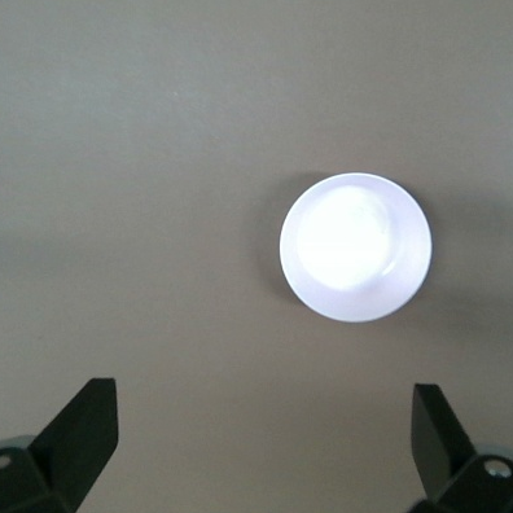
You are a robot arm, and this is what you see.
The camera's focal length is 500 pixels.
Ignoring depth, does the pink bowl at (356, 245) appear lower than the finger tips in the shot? no
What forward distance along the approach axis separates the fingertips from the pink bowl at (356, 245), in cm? 27.3 cm
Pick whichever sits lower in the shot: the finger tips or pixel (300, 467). pixel (300, 467)
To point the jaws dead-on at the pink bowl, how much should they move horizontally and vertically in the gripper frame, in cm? right: 6.2 cm; up: 1.8 cm
